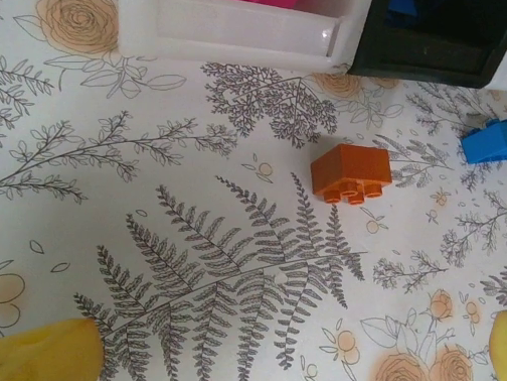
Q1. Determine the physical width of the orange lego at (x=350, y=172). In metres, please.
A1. 0.044 m

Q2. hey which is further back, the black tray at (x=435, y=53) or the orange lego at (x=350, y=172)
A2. The black tray

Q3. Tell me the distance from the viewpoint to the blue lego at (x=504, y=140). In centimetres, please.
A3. 26.2 cm

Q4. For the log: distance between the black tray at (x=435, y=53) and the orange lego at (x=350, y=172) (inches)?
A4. 4.2 in

